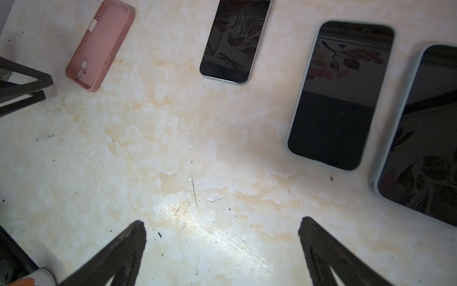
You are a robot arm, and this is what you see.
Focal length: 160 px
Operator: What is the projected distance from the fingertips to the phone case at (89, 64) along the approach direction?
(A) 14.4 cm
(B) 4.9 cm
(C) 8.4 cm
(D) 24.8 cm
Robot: D
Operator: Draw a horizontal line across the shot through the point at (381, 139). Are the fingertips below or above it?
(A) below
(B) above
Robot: A
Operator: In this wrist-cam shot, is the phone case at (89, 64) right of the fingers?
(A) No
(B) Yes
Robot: A
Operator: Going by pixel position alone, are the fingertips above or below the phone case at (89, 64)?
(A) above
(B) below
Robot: B
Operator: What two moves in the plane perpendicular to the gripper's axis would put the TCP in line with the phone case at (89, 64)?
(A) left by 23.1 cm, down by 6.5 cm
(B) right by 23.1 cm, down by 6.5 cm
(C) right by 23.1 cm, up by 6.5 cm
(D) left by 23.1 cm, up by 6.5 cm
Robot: D
